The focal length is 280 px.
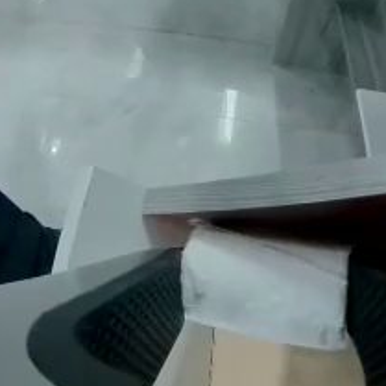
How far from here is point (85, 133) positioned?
2.374ft

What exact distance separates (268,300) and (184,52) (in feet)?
2.743

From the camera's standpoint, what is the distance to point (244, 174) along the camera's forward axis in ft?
2.188

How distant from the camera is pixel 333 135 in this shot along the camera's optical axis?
0.679m

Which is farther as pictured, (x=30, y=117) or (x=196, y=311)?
(x=30, y=117)

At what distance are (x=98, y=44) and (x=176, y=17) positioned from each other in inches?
10.46

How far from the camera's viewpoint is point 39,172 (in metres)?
0.701

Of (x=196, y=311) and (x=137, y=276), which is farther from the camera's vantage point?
(x=196, y=311)

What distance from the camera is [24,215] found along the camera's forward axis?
0.513 meters

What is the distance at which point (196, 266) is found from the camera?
101mm

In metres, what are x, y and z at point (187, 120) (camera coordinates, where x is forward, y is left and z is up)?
(0.718, 0.019, 0.183)

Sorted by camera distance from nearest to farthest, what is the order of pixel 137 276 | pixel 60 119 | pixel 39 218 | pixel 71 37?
pixel 137 276 < pixel 39 218 < pixel 60 119 < pixel 71 37

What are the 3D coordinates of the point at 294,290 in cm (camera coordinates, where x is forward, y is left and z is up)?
(8.7, -3.1, -3.3)

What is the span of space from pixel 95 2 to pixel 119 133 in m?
0.446

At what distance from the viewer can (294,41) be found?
655 mm

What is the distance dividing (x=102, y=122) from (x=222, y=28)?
0.447 m

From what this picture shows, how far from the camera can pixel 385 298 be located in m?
0.065

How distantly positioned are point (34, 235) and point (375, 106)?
63.7 centimetres

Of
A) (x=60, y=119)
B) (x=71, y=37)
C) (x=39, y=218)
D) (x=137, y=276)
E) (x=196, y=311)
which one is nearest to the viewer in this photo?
(x=137, y=276)

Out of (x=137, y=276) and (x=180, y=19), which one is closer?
(x=137, y=276)

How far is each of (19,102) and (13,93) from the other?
0.046m

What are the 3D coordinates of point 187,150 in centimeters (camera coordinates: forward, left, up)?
(69.3, 1.5, 10.2)

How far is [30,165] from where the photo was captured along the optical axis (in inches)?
27.89
